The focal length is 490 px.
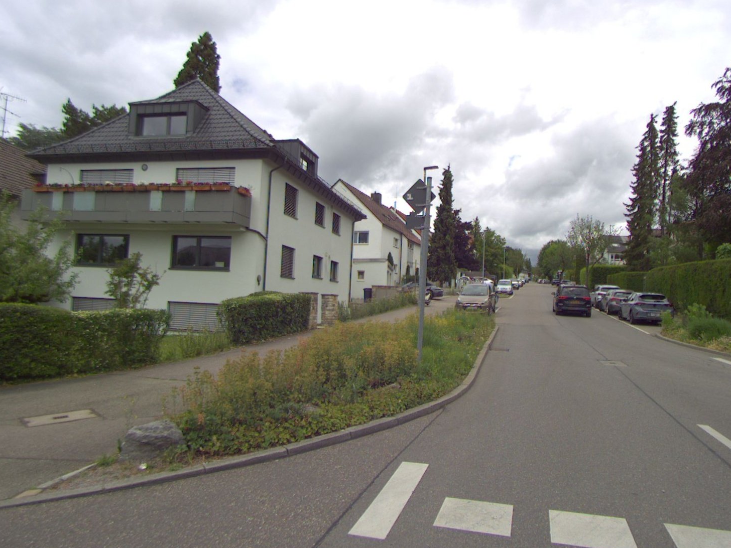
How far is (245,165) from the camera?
20.4 m

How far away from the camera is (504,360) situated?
33.5ft

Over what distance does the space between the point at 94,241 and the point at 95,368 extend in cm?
1868

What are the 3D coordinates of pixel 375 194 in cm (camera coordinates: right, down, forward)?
(129, -921, 5990)

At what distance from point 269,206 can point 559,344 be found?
13298 mm

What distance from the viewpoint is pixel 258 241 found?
67.2 ft

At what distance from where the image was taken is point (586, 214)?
46.8 metres

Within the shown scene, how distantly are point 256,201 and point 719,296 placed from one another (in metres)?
19.5

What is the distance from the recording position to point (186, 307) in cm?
2083

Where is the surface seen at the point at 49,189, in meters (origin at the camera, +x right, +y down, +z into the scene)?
(-13.22, -3.40, 21.13)

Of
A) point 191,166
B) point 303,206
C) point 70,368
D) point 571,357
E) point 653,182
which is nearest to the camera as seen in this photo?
point 70,368

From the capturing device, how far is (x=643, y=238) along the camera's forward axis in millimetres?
46995

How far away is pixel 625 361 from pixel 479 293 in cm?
1418

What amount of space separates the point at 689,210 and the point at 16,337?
166ft

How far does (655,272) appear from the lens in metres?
30.3

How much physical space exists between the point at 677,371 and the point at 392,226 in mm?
45626

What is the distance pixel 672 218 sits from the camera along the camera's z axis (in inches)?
1851

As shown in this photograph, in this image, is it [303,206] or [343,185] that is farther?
[343,185]

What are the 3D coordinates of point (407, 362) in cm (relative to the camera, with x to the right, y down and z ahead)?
(64, 131, 759)

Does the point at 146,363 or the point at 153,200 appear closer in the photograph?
the point at 146,363

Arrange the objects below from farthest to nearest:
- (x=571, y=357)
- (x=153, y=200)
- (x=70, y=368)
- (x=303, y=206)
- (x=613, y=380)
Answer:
(x=303, y=206) → (x=153, y=200) → (x=571, y=357) → (x=70, y=368) → (x=613, y=380)

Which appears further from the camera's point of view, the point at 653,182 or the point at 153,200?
the point at 653,182

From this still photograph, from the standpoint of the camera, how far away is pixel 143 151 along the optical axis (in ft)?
70.4
